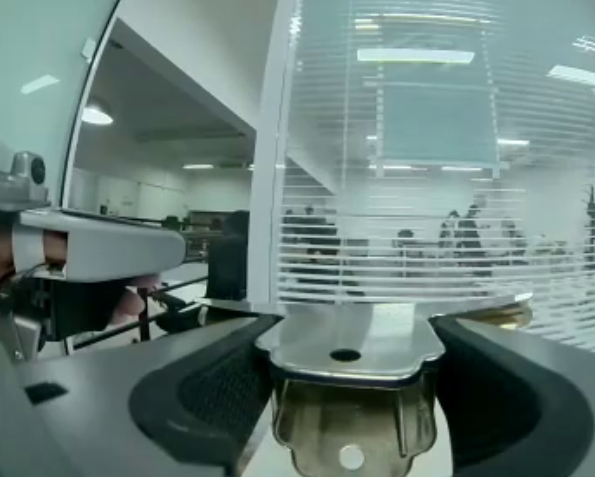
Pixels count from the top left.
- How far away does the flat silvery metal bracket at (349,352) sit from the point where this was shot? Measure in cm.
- 9.2 centimetres
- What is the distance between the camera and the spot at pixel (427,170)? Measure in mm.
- 529 millimetres
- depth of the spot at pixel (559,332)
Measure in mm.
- 440 millimetres
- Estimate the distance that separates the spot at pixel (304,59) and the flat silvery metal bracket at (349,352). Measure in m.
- 0.721 metres
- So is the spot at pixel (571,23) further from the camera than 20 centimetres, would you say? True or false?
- True
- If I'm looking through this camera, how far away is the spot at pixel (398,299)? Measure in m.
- 0.561 metres
